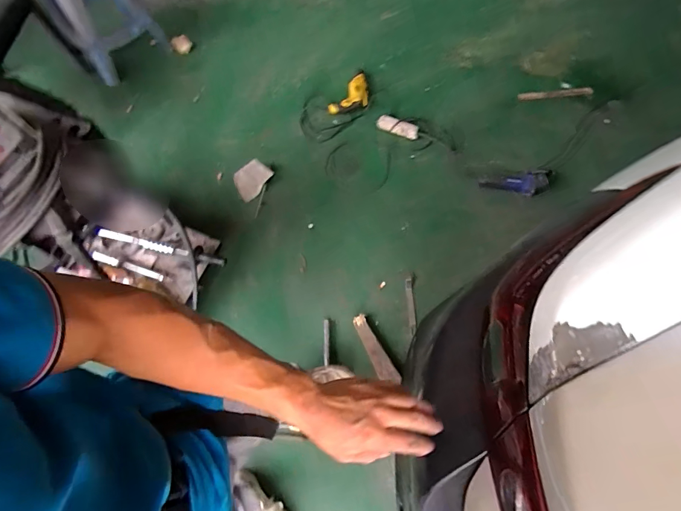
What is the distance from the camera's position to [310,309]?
1451mm

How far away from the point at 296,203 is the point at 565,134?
1234mm

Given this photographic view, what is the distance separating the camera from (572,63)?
198.7 centimetres

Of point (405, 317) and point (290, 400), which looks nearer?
point (290, 400)

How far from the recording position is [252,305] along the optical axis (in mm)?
1496

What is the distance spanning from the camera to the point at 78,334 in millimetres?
300

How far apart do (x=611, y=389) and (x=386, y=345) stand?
3.449 ft

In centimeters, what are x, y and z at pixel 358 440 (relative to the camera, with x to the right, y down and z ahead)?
(2.0, 20.3, 43.1)

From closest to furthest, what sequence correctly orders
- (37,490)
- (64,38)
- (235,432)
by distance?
(37,490) → (235,432) → (64,38)

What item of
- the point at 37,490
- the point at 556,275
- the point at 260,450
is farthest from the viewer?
the point at 260,450

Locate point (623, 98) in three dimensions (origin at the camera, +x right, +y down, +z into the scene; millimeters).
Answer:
(1305, -723, 1812)

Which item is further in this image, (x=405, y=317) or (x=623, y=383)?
(x=405, y=317)

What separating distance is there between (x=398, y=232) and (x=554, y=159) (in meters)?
0.772

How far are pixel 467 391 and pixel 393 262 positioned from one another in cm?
97.7

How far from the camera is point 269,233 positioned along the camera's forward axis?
1.639m

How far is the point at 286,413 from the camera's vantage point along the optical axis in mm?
432

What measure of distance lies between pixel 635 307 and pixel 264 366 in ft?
1.235

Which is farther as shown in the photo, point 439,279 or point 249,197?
point 249,197

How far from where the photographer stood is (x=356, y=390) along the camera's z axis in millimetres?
461

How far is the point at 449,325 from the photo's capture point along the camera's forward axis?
60.1 cm

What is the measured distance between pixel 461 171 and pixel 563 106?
64.2 cm

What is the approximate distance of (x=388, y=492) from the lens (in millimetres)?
1227

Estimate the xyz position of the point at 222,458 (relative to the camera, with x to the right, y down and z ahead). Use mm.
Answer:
(-151, 259, 502)
